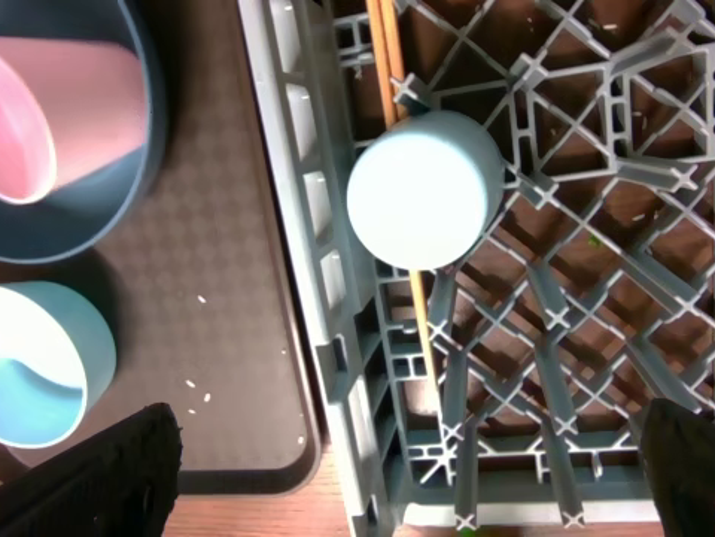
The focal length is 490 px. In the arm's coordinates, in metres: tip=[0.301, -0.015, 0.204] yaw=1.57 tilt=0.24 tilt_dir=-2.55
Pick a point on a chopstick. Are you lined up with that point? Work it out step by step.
Chopstick: at (385, 58)
Spot straight below the gripper: (446, 246)
Offset right in the picture ≈ -0.035 m
Offset up in the picture ≈ 0.105 m
Picture right, in the arm's axes = (cos(yaw), sin(yaw)) = (cos(1.57), sin(1.57)) = (0.001, 1.000)
Picture up, in the arm's axes = (-sin(yaw), cos(yaw)) = (-1.000, 0.001)
Move = offset right × picture right + offset up × picture up = -0.035 × (0.001, 1.000) + 0.105 × (-1.000, 0.001) = (-0.105, -0.035) m
Goal = tip + move = (0.301, -0.015) + (-0.105, -0.035) = (0.196, -0.050) m
Length of the move = √((-0.105)² + (-0.035)²) = 0.111 m
Lined up (within 0.02 m)? 0.111 ≥ 0.02, so no
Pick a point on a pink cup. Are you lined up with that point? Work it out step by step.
Pink cup: at (57, 90)
Spot straight below the gripper: (446, 246)
Offset right in the picture ≈ -0.193 m
Offset up in the picture ≈ 0.086 m
Picture right, in the arm's axes = (cos(yaw), sin(yaw)) = (cos(1.57), sin(1.57)) = (0.001, 1.000)
Picture up, in the arm's axes = (-sin(yaw), cos(yaw)) = (-1.000, 0.001)
Move = offset right × picture right + offset up × picture up = -0.193 × (0.001, 1.000) + 0.086 × (-1.000, 0.001) = (-0.086, -0.193) m
Goal = tip + move = (0.301, -0.015) + (-0.086, -0.193) = (0.215, -0.208) m
Length of the move = √((-0.086)² + (-0.193)²) = 0.211 m
Lined up (within 0.02 m)? 0.211 ≥ 0.02, so no
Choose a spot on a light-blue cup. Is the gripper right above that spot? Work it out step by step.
Light-blue cup: at (21, 345)
Spot straight below the gripper: (446, 246)
Offset right in the picture ≈ -0.325 m
Offset up in the picture ≈ -0.089 m
Picture right, in the arm's axes = (cos(yaw), sin(yaw)) = (cos(1.57), sin(1.57)) = (0.001, 1.000)
Picture up, in the arm's axes = (-sin(yaw), cos(yaw)) = (-1.000, 0.001)
Move = offset right × picture right + offset up × picture up = -0.325 × (0.001, 1.000) + (-0.089) × (-1.000, 0.001) = (0.089, -0.325) m
Goal = tip + move = (0.301, -0.015) + (0.089, -0.325) = (0.390, -0.340) m
Length of the move = √(0.089² + (-0.325)²) = 0.337 m
Lined up (within 0.02 m)? 0.337 ≥ 0.02, so no
